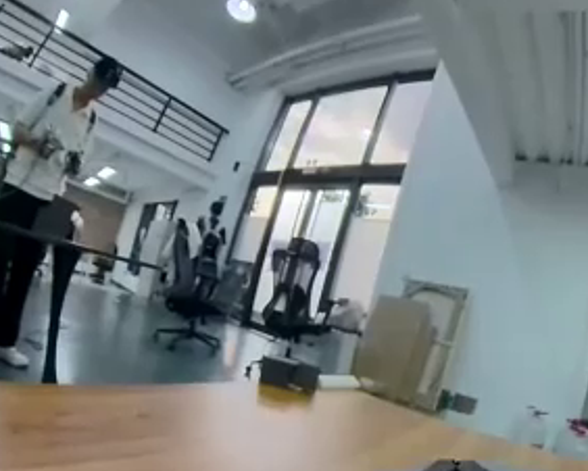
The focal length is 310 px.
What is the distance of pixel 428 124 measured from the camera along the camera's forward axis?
352.8 cm

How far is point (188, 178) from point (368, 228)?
11.664 ft

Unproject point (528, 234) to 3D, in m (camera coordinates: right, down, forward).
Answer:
(2.047, -0.100, 2.336)

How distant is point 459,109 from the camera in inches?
130.69

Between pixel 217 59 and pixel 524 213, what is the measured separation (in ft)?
19.750

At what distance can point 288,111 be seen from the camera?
6.120m

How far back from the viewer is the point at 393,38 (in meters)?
4.224

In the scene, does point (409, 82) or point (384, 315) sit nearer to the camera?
point (384, 315)

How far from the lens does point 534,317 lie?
2.053 m

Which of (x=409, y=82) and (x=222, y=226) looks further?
(x=222, y=226)

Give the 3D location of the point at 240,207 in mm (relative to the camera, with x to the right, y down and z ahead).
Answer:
(-886, -469, 5771)

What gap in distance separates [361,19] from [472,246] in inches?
152.49

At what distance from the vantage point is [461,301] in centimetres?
253.3

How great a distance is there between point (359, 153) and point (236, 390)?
4.163 m

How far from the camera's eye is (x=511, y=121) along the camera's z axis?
2.173m

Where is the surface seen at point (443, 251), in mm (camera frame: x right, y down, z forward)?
(1413, 116, 2874)

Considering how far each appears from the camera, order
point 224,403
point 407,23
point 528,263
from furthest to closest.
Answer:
1. point 407,23
2. point 528,263
3. point 224,403

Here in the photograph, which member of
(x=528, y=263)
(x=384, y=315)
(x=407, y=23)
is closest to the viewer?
(x=528, y=263)

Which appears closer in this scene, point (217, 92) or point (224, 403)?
point (224, 403)

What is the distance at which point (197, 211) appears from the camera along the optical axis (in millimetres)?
6220

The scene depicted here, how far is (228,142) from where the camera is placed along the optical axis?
641.7 cm

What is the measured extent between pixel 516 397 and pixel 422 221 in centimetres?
199.4

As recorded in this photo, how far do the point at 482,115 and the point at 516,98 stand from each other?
30.9 cm
